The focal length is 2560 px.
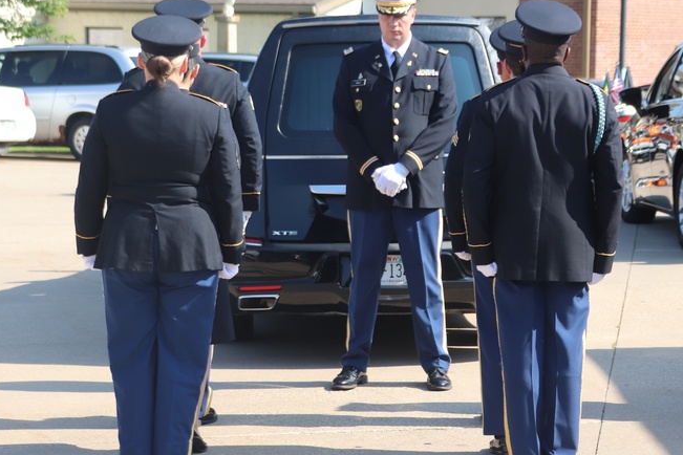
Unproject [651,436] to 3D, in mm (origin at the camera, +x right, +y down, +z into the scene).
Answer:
(1332, 901, 10993)

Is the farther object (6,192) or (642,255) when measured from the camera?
(6,192)

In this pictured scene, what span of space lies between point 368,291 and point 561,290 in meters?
3.10

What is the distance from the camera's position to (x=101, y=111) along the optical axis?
31.2ft

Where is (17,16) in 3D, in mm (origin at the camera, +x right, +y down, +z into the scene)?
(-6603, -4307, 52220)

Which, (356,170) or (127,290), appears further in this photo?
(356,170)

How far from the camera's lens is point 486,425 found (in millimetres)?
10414

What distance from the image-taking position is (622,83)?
43.8 m

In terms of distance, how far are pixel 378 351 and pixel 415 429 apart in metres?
3.30

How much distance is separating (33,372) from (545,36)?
4.86 metres

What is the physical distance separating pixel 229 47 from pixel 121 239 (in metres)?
52.4

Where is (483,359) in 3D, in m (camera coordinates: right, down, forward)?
(0.58, 0.54, 10.53)

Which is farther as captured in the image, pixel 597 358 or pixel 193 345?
pixel 597 358

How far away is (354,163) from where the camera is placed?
12.5 m

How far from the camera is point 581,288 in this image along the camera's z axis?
965 centimetres

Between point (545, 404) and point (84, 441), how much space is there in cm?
227

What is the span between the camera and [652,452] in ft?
34.6

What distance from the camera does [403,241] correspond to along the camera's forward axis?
1253cm

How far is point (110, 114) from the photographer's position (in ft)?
31.1

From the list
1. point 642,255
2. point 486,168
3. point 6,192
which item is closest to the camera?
point 486,168

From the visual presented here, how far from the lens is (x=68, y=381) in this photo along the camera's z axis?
13.0 metres

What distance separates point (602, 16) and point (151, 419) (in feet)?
181

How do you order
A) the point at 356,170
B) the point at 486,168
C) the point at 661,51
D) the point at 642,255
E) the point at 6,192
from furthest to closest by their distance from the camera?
the point at 661,51, the point at 6,192, the point at 642,255, the point at 356,170, the point at 486,168
